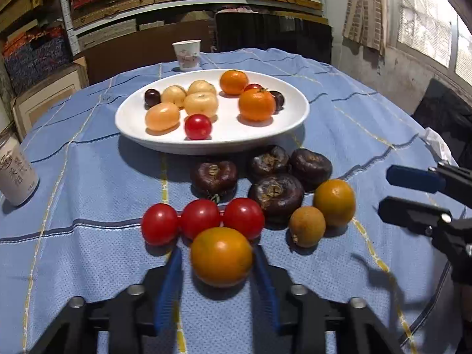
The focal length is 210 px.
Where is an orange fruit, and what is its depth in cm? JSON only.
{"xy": [222, 257], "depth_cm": 10.6}
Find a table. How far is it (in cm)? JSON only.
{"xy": [86, 248], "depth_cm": 14.5}
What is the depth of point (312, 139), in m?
0.23
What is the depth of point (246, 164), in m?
0.19
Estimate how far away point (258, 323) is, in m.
0.11
